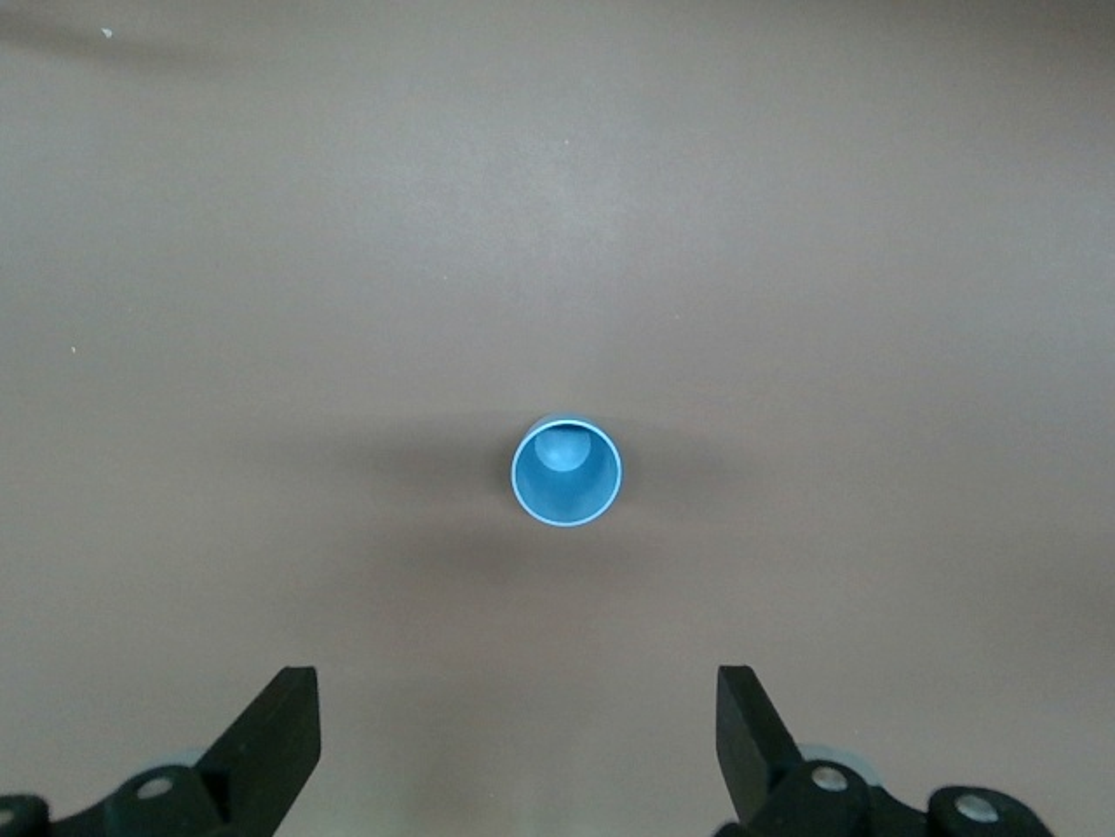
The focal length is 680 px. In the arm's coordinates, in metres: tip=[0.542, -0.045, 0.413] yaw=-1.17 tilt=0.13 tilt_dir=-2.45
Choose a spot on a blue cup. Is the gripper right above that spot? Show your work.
Blue cup: pixel (567, 466)
Spot straight below the gripper: (532, 397)
Offset right in the image ~ 0.027 m
Offset up in the image ~ -0.058 m
Image right, in the arm's axes = (cos(yaw), sin(yaw)) = (cos(-1.17), sin(-1.17)) = (0.390, -0.921)
Image up, in the arm's axes = (-sin(yaw), cos(yaw)) = (0.921, 0.390)
Move = offset right * image right + offset up * image up = 0.027 * (0.390, -0.921) + (-0.058) * (0.921, 0.390) = (-0.043, -0.047) m
New position = tip + move = (0.542, -0.045) + (-0.043, -0.047) = (0.499, -0.092) m
Distance to move = sqrt((-0.043)**2 + (-0.047)**2) = 0.064 m
Lined up (within 0.02 m)? 0.064 >= 0.02, so no
